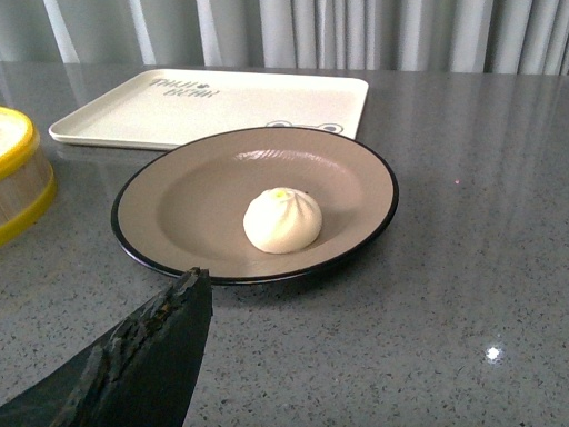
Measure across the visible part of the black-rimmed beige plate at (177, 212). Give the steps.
True span ≈ 21.1 cm
Edges: (112, 218), (397, 192)
Span in pixels = √((397 - 112)² + (218 - 192)²) = 286 px
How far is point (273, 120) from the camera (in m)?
0.589
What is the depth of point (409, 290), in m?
0.324
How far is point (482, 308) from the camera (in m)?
0.310
